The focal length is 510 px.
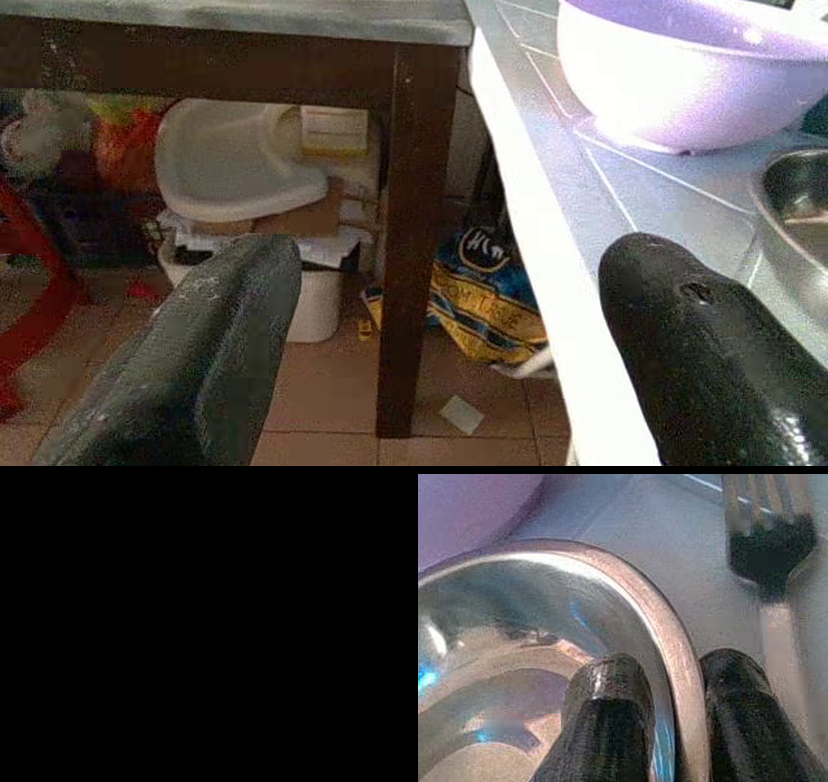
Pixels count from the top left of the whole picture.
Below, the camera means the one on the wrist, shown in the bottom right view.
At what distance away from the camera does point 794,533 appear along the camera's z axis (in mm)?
129

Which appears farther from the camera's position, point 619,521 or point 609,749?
point 619,521

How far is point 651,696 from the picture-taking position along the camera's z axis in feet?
0.313

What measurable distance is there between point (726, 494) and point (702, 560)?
0.024 meters

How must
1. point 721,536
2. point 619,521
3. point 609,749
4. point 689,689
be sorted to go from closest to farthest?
point 609,749 < point 689,689 < point 721,536 < point 619,521

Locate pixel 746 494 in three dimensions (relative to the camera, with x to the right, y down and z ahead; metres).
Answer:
(0.034, -0.037, 0.144)

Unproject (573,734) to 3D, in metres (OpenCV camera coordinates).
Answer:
(-0.007, 0.015, 0.072)

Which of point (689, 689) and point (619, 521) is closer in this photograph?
point (689, 689)

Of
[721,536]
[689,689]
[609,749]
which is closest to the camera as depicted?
[609,749]

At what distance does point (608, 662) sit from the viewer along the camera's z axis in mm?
96

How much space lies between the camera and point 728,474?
6.07 inches

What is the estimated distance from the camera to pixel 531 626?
0.514 feet

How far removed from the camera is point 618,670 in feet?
0.302

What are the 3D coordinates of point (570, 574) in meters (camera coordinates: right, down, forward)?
(-0.014, -0.014, 0.136)

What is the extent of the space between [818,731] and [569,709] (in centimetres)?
4.8

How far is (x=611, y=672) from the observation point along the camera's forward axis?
0.296 ft

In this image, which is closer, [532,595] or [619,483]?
[532,595]

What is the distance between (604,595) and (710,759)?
61 millimetres

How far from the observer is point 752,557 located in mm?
128

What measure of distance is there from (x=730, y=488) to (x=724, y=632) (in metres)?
0.052

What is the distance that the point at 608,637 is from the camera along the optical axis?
0.442 ft

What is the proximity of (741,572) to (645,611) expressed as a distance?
0.100ft

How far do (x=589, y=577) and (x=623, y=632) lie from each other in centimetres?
1.7
